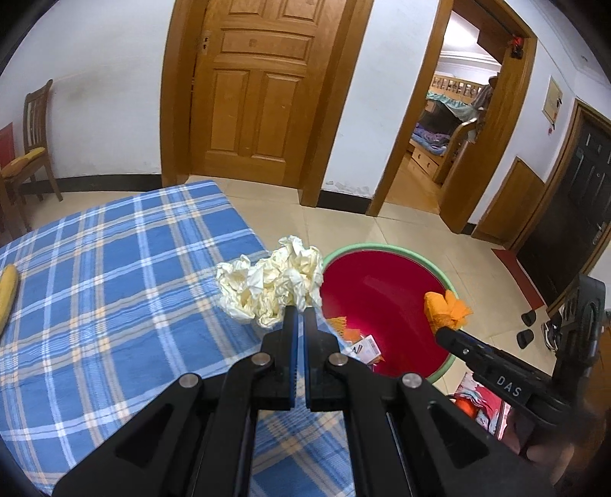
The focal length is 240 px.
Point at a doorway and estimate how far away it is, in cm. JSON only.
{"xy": [264, 56], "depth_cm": 96.8}
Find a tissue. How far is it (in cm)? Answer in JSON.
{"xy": [257, 292], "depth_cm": 13.0}
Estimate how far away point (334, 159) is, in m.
1.249
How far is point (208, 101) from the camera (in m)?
1.131
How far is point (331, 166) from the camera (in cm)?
127.8
